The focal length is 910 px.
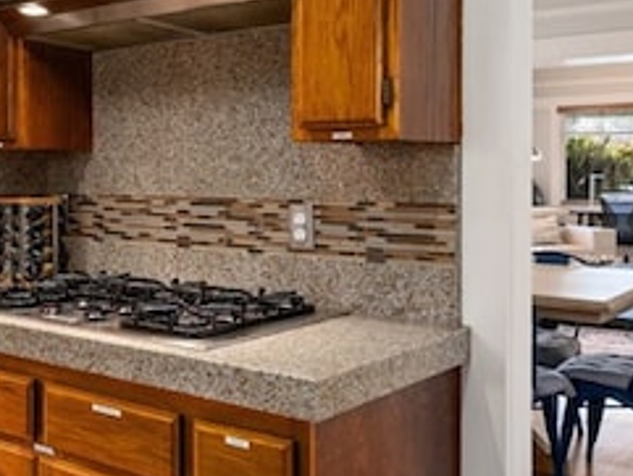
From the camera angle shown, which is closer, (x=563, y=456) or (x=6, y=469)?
(x=6, y=469)

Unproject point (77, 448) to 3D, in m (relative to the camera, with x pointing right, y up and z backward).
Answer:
(-0.54, -0.47, -2.04)

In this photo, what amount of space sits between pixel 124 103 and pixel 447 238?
47.3 inches

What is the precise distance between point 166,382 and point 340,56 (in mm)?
782

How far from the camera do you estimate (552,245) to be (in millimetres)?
7968

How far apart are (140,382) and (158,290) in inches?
28.6

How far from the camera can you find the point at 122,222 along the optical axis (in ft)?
9.58

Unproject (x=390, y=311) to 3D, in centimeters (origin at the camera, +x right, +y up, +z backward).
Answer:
(17, -18, -233)

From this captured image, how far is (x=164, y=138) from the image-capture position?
9.12 feet

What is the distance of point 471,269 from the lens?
222 centimetres

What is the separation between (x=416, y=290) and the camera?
229 centimetres

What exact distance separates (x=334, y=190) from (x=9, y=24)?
110 cm

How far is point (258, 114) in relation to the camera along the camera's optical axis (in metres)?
2.57

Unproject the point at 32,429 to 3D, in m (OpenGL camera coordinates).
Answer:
(-0.68, -0.46, -2.13)

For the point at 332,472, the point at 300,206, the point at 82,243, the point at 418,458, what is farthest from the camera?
the point at 82,243

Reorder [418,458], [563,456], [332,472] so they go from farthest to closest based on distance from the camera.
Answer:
[563,456], [418,458], [332,472]

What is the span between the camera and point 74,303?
237 cm

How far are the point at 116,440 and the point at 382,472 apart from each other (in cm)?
56

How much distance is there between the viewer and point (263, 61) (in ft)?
8.37

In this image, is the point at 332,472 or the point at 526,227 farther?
the point at 526,227

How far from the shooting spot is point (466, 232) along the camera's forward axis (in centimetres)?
221

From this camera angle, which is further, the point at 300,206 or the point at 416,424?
the point at 300,206

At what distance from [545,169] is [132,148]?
9452 millimetres
